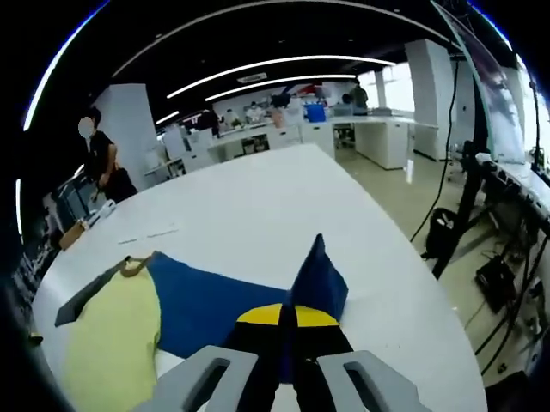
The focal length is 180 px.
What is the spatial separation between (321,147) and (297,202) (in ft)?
6.49

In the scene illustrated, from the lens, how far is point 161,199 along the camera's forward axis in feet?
2.02

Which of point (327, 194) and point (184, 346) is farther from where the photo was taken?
point (327, 194)

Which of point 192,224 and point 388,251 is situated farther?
point 192,224

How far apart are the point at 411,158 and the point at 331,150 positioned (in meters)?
1.69

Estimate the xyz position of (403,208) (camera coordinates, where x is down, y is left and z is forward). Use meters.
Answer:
(-0.108, -1.165, 1.493)

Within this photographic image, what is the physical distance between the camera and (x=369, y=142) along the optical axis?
2.44 meters

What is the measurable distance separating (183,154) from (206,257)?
2.36m

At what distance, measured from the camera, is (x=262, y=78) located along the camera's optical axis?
4.21 meters

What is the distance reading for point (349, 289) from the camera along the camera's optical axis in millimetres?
192

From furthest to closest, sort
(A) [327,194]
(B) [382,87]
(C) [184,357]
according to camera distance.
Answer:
1. (B) [382,87]
2. (A) [327,194]
3. (C) [184,357]

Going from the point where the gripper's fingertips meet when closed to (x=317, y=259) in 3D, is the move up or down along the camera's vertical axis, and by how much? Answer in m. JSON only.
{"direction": "up", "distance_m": 0.022}

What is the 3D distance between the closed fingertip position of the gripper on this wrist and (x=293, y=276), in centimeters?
10.0

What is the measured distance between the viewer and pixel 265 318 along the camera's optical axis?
0.09 m

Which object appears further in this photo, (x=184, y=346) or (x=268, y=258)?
(x=268, y=258)

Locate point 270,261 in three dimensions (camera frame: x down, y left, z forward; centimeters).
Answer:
(6.0, 1.8, 25.4)

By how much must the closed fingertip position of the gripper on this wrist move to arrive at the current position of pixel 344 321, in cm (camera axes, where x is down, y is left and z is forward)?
(5.2, -5.3, 3.4)

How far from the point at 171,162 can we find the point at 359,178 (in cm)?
256.1

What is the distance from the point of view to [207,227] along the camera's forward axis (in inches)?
14.09

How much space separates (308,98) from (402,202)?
415.9 centimetres

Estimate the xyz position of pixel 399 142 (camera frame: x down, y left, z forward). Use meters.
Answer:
(-1.085, -1.625, 2.015)

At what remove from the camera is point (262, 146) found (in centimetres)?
441.4

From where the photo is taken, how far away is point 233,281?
23.3 cm

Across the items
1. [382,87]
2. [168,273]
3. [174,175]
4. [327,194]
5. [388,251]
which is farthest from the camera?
[382,87]

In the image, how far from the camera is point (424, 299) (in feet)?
0.49

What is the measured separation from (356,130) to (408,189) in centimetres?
158.0

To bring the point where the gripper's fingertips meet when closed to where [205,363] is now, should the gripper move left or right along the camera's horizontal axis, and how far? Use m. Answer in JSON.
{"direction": "left", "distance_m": 0.040}
